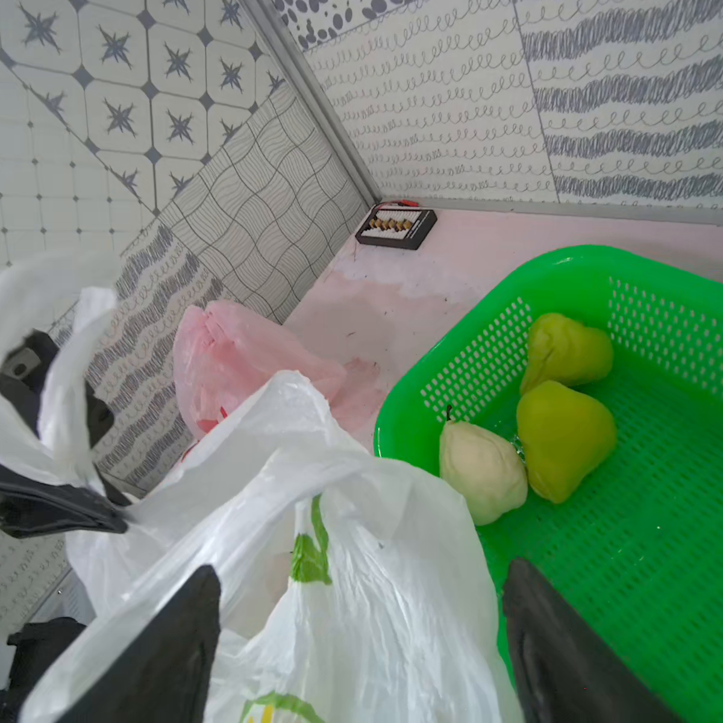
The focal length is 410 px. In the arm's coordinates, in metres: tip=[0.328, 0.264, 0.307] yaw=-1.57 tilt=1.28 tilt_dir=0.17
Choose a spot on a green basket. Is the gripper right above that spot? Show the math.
Green basket: at (691, 562)
Where the gripper would land: (561, 713)
Error right in the image ≈ 0.110 m
Error up in the image ≈ 0.072 m
Image right, in the arm's axes = (cos(yaw), sin(yaw)) = (cos(-1.57), sin(-1.57)) = (0.001, -1.000)
Image up, in the arm's axes = (-sin(yaw), cos(yaw)) = (1.000, 0.001)
Move = error right · image right + error up · image up = 0.110 · (0.001, -1.000) + 0.072 · (1.000, 0.001) = (0.072, -0.110) m
Target = tip + move = (0.328, 0.264) + (0.072, -0.110) = (0.400, 0.154) m
Distance to move = √(0.072² + (-0.110)²) = 0.131 m
Lined up (within 0.02 m)? 0.131 ≥ 0.02, so no
